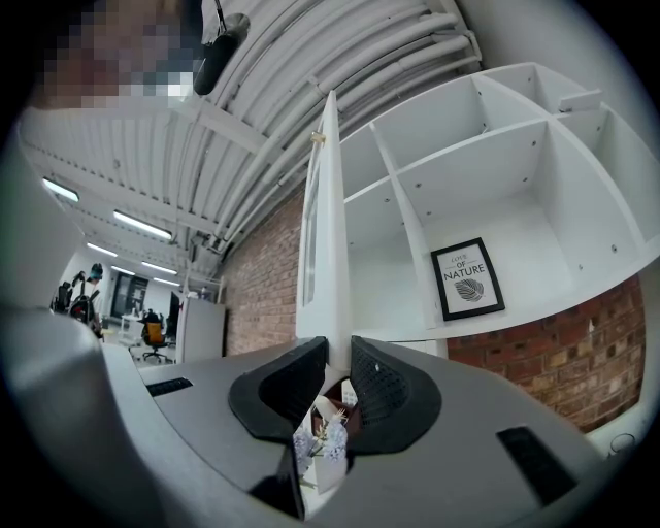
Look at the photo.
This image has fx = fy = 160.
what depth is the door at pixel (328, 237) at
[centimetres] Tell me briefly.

Measured from the camera, the door at pixel (328, 237) is 12.9 cm away.

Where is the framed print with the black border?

It is inside a compartment of the white shelving unit.

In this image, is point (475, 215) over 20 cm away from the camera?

Yes.

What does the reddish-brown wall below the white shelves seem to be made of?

It seems to be made of bricks.

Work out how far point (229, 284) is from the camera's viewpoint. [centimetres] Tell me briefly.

From where the picture was taken, point (229, 284) is about 215.5 cm away.

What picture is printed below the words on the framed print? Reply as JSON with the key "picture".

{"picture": "leaf"}

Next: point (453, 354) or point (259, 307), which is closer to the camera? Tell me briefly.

Between point (453, 354) and point (259, 307), the one closer to the camera is point (453, 354).

